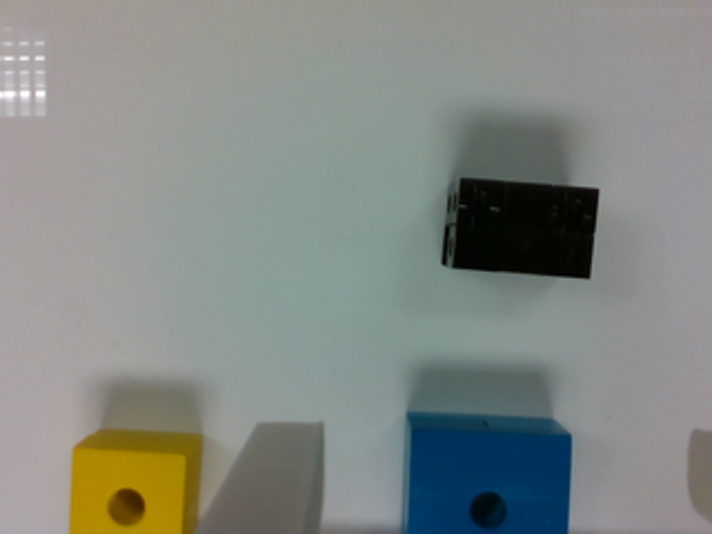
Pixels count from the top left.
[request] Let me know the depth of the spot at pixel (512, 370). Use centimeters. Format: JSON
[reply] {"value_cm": 32.5}
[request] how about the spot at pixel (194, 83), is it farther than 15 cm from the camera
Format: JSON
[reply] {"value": true}
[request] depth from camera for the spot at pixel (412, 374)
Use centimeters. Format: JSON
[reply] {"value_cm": 32.5}
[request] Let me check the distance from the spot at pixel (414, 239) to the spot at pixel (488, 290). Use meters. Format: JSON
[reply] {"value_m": 0.042}
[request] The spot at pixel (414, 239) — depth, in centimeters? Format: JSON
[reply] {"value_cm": 32.2}
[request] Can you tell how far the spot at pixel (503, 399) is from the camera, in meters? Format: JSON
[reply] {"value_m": 0.326}
